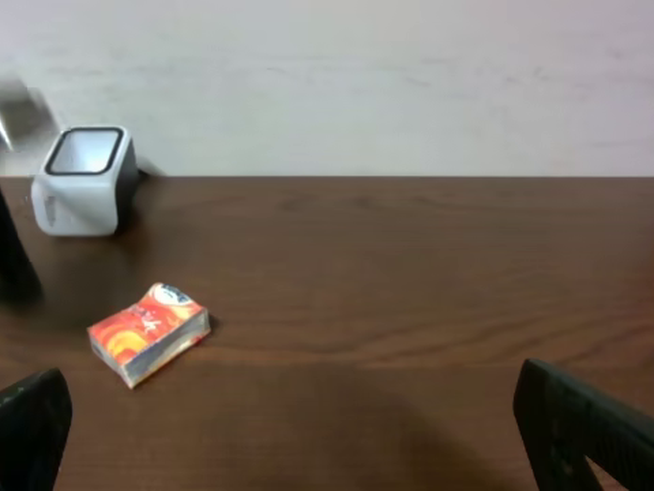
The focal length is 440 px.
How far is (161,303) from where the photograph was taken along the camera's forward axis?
0.314 metres

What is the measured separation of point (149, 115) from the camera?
0.540 meters

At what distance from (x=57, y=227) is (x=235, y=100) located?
0.254 meters

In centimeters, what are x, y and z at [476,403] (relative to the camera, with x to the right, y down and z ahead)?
(9.6, 10.2, 29.6)

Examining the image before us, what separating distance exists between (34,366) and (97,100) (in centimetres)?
36.0

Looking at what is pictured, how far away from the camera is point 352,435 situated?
269mm

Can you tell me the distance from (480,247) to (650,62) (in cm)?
33.3

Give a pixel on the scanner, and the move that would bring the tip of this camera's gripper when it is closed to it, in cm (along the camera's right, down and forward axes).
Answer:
[86,179], offset (-23.0, -10.0, 32.4)

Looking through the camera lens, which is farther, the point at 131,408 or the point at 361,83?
the point at 361,83

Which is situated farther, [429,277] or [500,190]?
[500,190]

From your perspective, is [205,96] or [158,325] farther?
[205,96]

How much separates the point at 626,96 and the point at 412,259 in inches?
14.79

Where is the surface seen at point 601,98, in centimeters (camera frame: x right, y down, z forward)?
(33.8, -18.1, 57.7)

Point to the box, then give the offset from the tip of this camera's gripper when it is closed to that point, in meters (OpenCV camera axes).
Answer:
(149, 334), offset (-0.112, 0.027, 0.197)

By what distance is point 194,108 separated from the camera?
0.541 m

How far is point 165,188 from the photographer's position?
0.550 meters

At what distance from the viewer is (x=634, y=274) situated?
1.418ft

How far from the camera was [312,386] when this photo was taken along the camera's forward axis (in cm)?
29.8

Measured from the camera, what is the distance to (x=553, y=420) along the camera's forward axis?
3.43 inches
